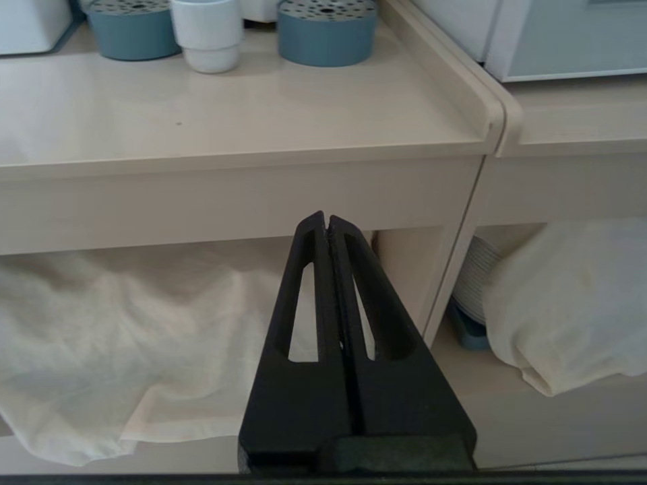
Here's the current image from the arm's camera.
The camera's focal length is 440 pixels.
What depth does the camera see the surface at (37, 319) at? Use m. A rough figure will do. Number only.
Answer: 0.63
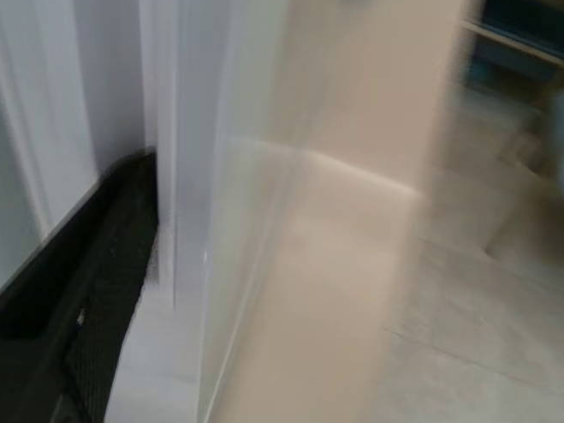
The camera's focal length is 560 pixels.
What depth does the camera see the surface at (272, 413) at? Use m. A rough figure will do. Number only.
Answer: 0.32
